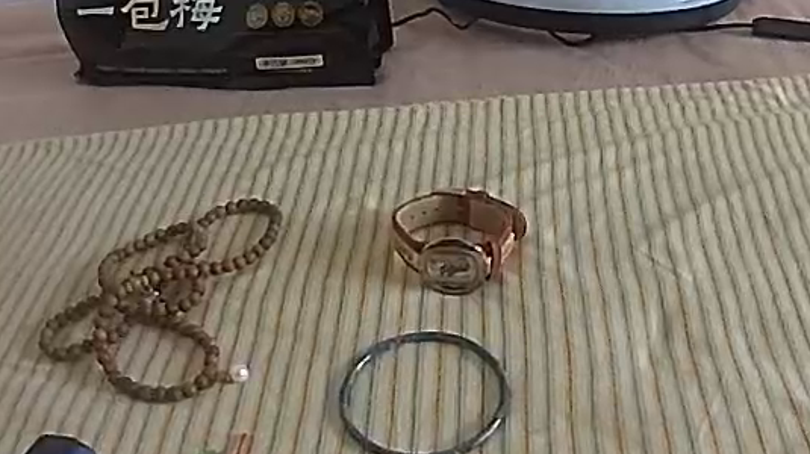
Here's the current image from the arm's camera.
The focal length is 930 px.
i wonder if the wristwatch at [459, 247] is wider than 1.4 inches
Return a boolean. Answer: True
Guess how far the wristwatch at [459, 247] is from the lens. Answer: 42.6 centimetres
